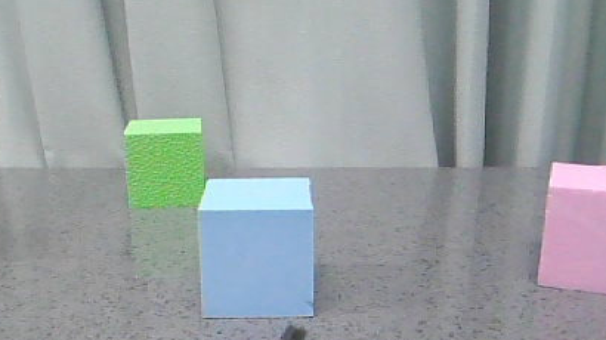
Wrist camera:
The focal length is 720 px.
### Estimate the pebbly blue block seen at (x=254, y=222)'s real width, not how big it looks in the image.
5.7 centimeters

